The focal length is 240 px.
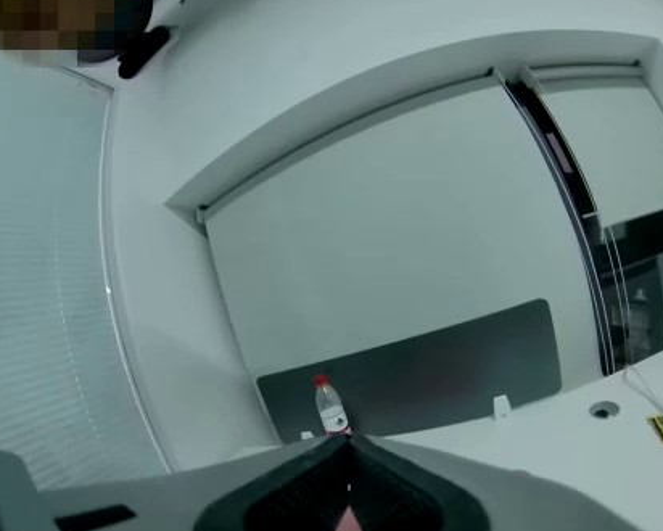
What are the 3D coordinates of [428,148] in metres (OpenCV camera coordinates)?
(0.307, -0.388, 0.750)

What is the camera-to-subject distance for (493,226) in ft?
2.170

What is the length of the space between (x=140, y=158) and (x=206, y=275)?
0.603 m

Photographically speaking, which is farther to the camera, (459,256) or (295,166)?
(295,166)

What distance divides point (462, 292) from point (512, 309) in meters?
0.216

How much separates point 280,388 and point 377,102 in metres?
1.009

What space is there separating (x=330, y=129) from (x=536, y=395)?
3.458 feet

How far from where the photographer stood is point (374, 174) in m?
0.807

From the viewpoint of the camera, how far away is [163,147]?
1021mm

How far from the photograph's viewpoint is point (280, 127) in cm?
83.2

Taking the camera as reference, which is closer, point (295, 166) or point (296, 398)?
point (296, 398)

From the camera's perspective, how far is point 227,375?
0.897 meters

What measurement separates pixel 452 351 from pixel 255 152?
3.067 feet

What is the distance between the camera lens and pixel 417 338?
0.536m

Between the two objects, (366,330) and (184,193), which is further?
(184,193)

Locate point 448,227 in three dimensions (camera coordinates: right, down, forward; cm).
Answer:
(35.2, -12.5, 70.9)

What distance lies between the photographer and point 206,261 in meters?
1.061

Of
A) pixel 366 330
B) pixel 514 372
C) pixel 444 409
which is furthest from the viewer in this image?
pixel 366 330

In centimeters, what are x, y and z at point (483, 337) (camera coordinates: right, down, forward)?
(34.8, 15.2, 48.0)

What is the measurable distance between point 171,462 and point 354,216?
1011 mm

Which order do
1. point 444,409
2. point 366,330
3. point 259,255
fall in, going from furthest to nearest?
point 259,255 → point 366,330 → point 444,409

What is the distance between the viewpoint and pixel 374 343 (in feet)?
2.489

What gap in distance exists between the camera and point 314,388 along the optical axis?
0.625m
